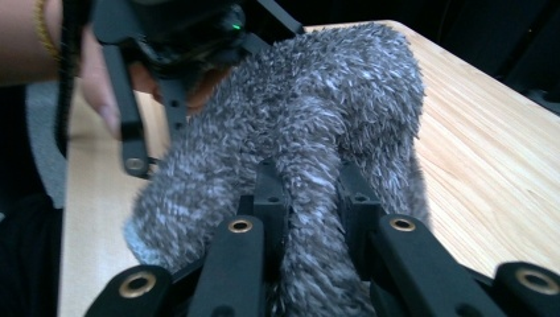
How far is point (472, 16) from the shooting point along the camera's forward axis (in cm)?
122.3

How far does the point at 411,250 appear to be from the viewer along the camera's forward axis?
0.06m

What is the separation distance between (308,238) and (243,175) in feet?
0.10

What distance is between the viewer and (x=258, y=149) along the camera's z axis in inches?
3.65

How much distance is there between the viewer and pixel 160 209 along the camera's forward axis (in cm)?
9.1

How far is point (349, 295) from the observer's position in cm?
7.3

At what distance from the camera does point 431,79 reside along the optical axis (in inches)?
17.26

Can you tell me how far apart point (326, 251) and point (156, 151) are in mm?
245

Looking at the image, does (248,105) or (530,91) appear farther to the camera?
(530,91)

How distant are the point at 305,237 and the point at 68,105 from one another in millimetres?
245

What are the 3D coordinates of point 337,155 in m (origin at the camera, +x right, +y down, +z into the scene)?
(0.018, -0.001, 0.091)

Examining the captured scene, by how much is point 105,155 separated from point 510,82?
167.9 centimetres

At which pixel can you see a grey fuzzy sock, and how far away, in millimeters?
[317, 119], 90 millimeters

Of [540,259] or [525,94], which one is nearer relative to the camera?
[540,259]

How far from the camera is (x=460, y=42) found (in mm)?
1301

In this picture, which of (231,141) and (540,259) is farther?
(540,259)

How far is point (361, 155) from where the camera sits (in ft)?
0.32

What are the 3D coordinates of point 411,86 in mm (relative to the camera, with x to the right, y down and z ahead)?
(44, -24, 96)
